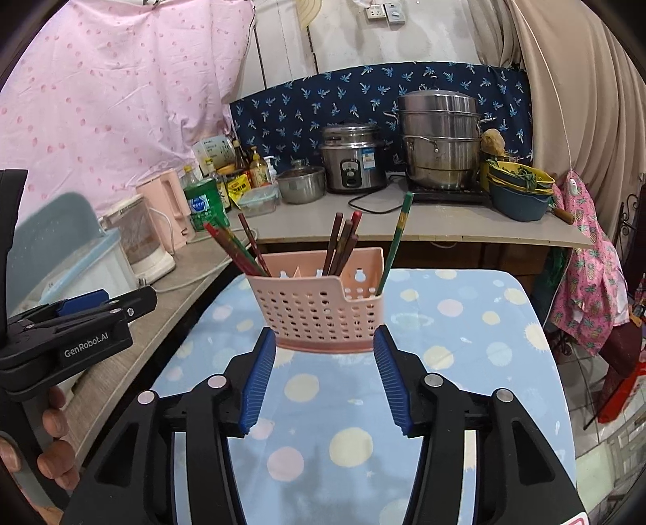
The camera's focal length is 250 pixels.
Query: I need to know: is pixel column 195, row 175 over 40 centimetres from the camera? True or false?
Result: true
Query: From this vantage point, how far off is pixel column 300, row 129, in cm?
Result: I'd estimate 104.4 centimetres.
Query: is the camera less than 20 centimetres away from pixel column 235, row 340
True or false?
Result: false
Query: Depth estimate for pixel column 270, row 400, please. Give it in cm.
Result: The camera is 31.6 centimetres from pixel column 270, row 400.
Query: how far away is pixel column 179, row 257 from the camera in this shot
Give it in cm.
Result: Around 63.1 centimetres.
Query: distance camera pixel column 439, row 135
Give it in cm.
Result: 59.6 centimetres.
